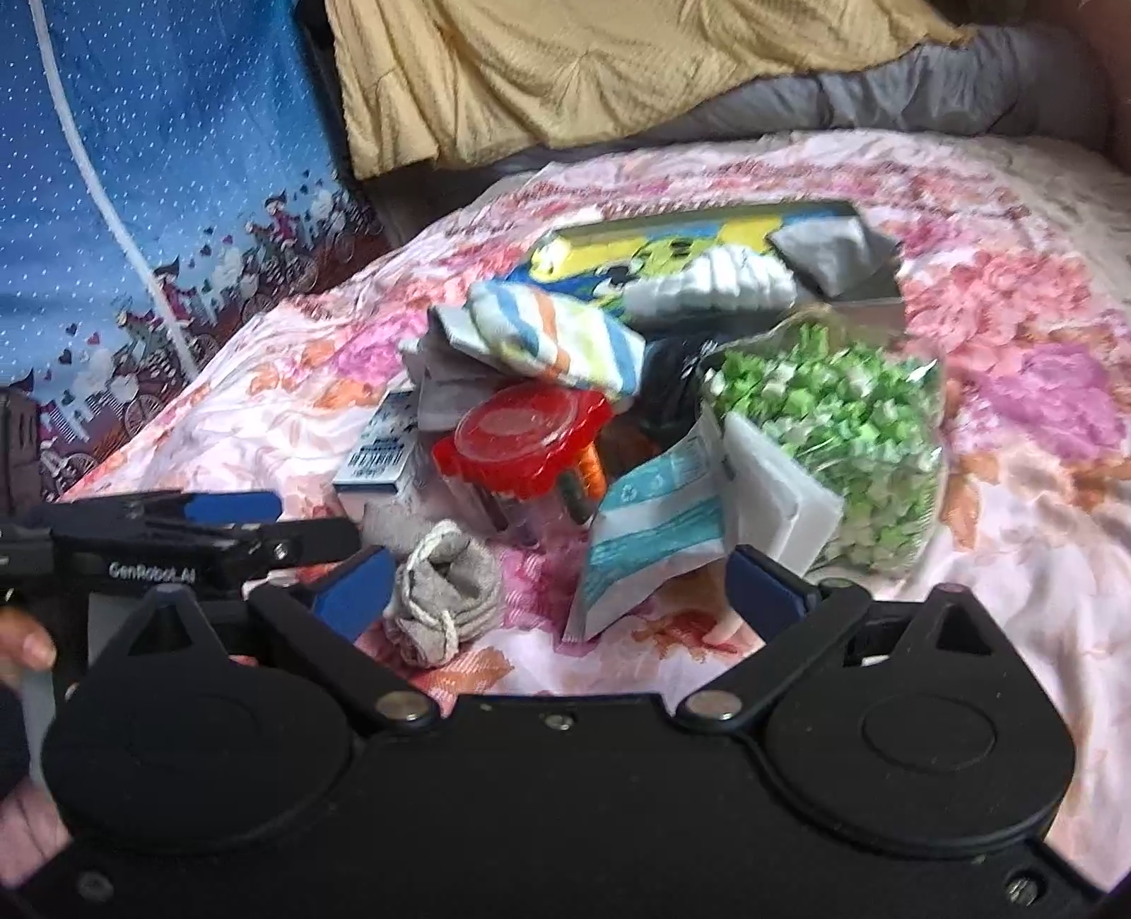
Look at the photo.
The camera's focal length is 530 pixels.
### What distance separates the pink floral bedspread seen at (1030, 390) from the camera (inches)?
approx. 9.6 inches

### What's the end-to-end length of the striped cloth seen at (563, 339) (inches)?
approx. 4.0 inches

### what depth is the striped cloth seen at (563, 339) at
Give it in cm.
approx. 28.4 centimeters

